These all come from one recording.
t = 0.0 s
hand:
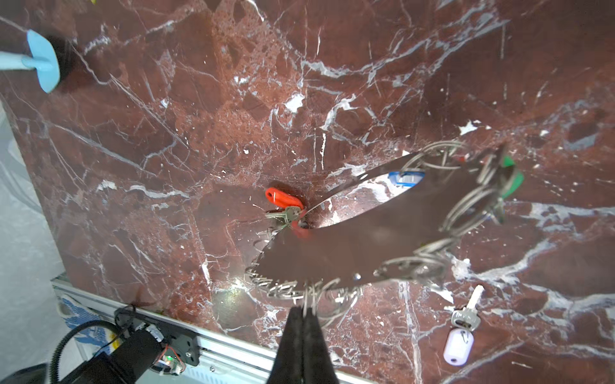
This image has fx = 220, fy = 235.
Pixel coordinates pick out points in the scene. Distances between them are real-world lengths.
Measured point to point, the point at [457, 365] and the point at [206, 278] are 34.6 centimeters apart.
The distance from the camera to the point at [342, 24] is 19.1 centimeters.
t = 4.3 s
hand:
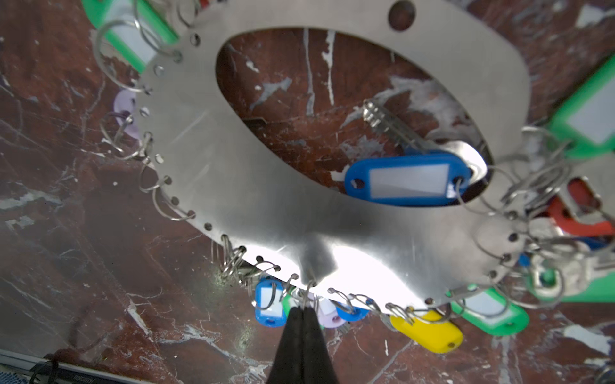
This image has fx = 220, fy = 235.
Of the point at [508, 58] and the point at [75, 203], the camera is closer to the point at [508, 58].
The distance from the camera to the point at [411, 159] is 8.8 centimeters.
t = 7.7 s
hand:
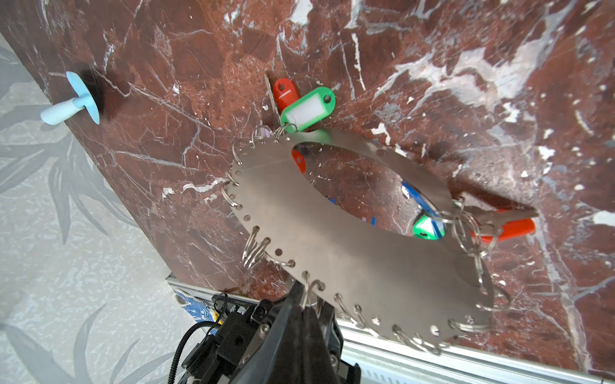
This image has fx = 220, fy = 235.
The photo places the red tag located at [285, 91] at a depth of 18.5 centimeters.
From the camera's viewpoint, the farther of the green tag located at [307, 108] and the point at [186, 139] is the point at [186, 139].
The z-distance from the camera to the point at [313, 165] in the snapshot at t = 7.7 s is 21.5 centimeters.
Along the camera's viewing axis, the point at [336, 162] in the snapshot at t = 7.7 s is 20.1 centimeters out.
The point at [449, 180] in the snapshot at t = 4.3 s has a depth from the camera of 8.5 centimeters.
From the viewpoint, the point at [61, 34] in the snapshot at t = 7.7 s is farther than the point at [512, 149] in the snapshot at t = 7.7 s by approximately 16.3 centimeters.
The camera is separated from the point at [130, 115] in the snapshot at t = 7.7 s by 31.9 centimeters.
